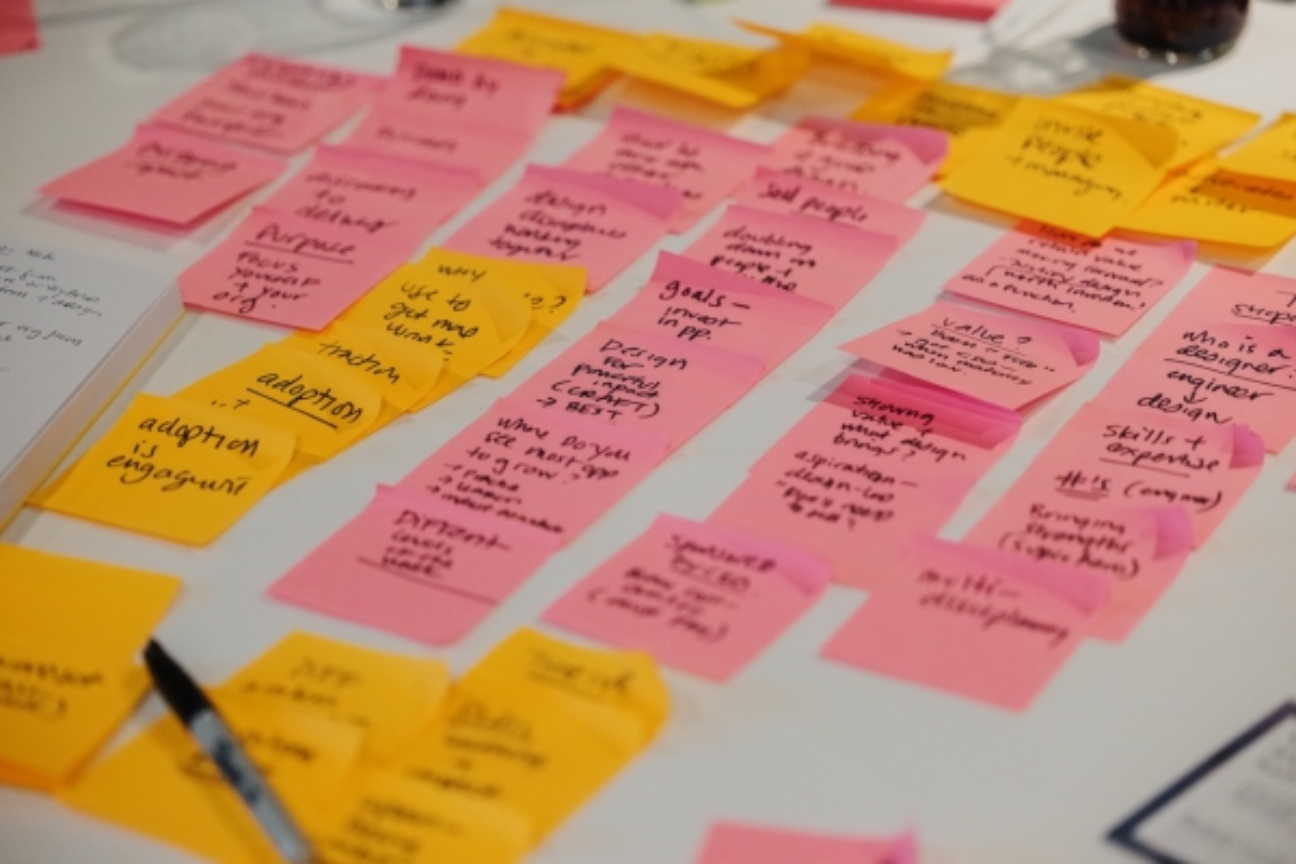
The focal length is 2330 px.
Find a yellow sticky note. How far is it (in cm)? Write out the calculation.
Position in the image: (173, 469)
Edge pixels: (35, 502), (294, 448)
Size in the image = √((294 − 35)² + (502 − 448)²) = 265 px
Physical size ≈ 10.3 cm
Distance = focal length × physical size ÷ size in the image = 2330 × 10.3 ÷ 265 = 90.6 cm
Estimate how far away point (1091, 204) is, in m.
1.034
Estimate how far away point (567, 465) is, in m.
0.896
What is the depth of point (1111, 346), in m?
0.954
